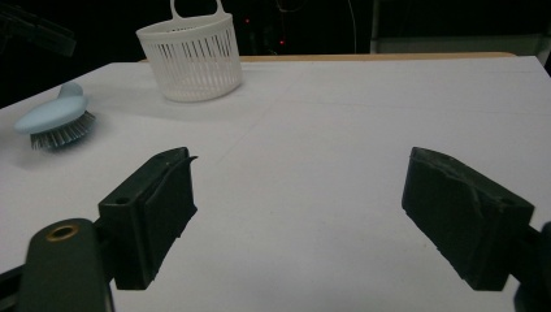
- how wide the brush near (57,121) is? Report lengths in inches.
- 3.0 in.
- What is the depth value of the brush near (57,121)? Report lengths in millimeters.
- 299 mm.
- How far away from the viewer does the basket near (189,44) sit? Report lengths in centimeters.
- 33.7 cm.
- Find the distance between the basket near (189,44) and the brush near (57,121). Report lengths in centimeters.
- 16.5 cm.
